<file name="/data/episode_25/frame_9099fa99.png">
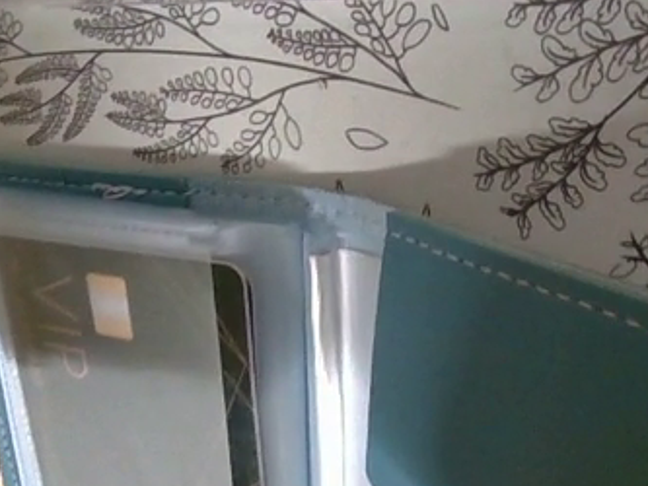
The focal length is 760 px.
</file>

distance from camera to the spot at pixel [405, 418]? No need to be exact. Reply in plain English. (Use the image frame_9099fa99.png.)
The range from the camera to the spot at pixel [405, 418] is 0.10 m.
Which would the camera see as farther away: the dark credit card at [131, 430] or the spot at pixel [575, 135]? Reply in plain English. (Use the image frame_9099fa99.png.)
Of the dark credit card at [131, 430] and the spot at pixel [575, 135], the camera is farther from the dark credit card at [131, 430].
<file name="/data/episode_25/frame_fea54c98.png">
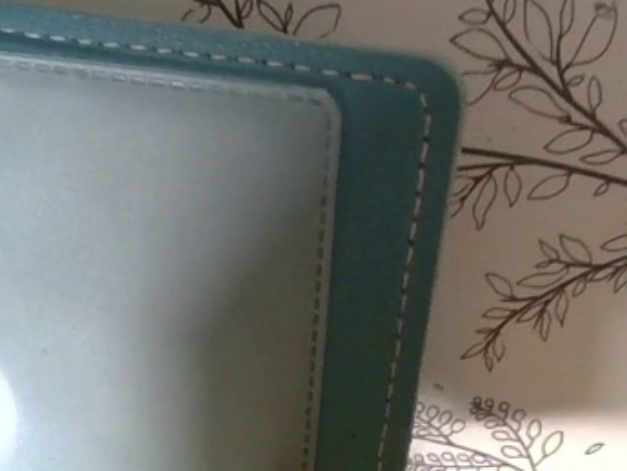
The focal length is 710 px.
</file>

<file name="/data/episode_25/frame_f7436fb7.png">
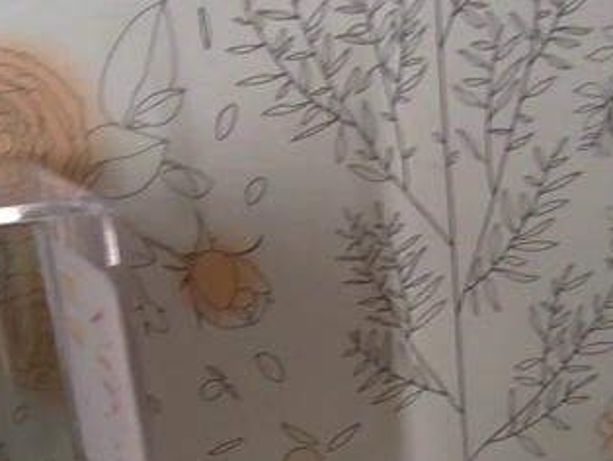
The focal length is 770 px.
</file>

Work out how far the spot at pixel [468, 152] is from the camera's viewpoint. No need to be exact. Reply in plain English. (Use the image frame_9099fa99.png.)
From where the picture was taken, the spot at pixel [468, 152] is about 0.11 m away.
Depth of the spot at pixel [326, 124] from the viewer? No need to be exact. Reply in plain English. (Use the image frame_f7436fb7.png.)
The distance from the camera to the spot at pixel [326, 124] is 0.16 m.
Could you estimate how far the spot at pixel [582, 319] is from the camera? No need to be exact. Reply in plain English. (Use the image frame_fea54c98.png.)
The z-distance from the camera to the spot at pixel [582, 319] is 0.10 m.
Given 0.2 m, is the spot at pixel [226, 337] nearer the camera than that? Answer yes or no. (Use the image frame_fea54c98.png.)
yes
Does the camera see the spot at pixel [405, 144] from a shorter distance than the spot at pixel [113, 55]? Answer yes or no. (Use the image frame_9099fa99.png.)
yes
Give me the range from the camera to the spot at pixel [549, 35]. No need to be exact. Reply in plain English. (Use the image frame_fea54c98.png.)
The spot at pixel [549, 35] lies at roughly 0.09 m from the camera.
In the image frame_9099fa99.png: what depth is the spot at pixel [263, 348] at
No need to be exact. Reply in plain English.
The picture puts the spot at pixel [263, 348] at a depth of 0.12 m.
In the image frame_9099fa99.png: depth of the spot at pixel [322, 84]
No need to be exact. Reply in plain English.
The range from the camera to the spot at pixel [322, 84] is 0.12 m.
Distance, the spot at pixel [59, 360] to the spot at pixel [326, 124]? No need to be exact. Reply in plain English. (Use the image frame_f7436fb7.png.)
The 3D distance between the spot at pixel [59, 360] and the spot at pixel [326, 124] comes to 0.08 m.
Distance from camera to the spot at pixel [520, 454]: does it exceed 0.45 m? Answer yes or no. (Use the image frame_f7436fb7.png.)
no
